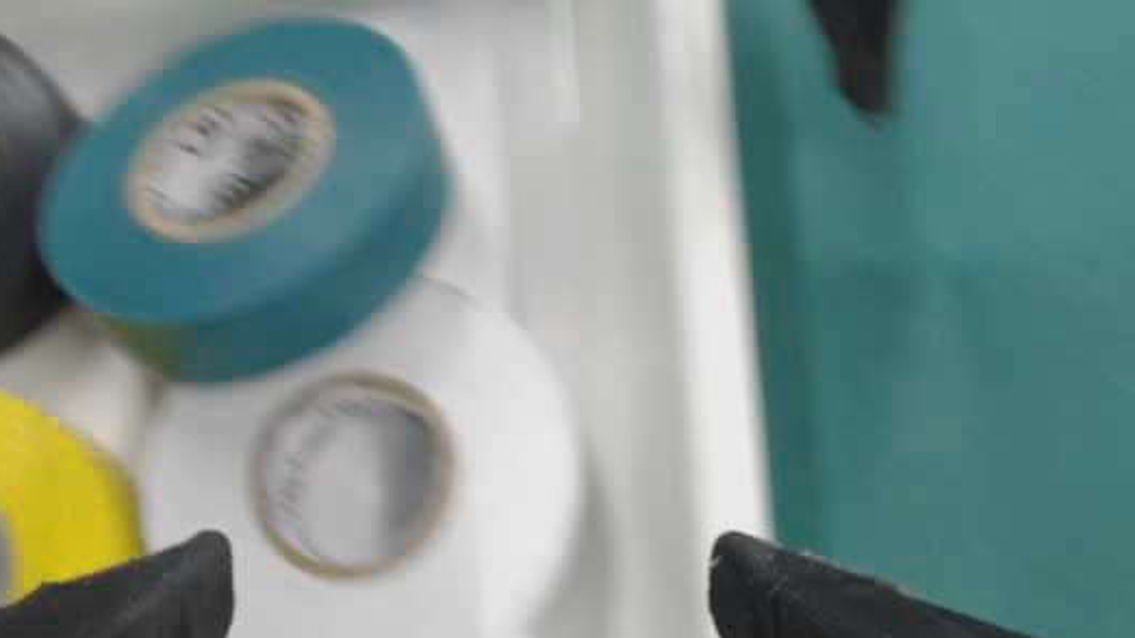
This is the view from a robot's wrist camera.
What's the teal roll at [254, 200]'s width?
Answer:
6.7 centimetres
What's the spatial distance between the white roll at [389, 482] and the teal roll at [254, 200]?
Answer:
5.6 centimetres
Give me the range from the camera to the teal roll at [254, 200].
Answer:
23.3 centimetres
